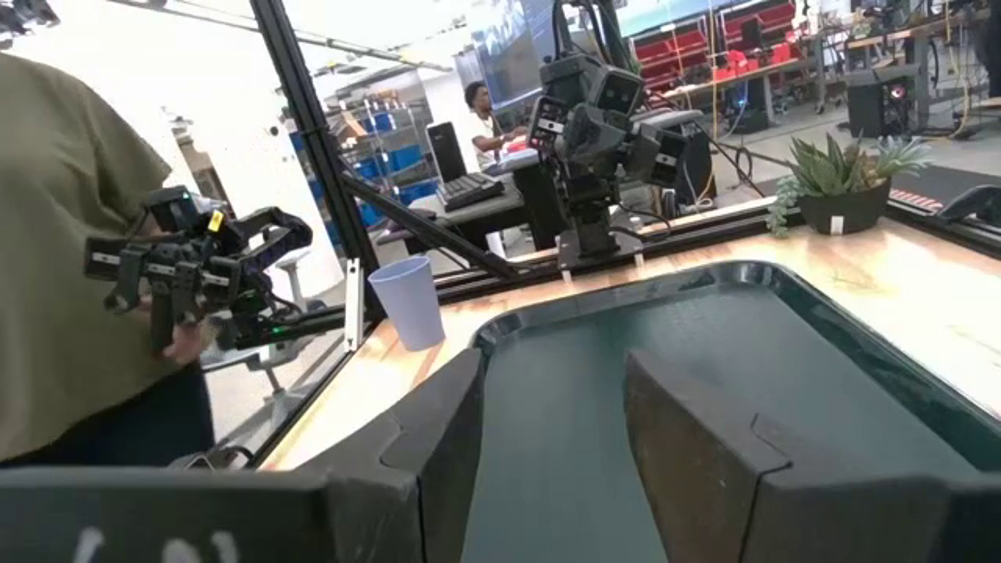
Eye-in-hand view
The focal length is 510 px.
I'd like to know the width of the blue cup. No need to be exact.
3 inches
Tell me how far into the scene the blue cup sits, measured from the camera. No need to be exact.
27 inches
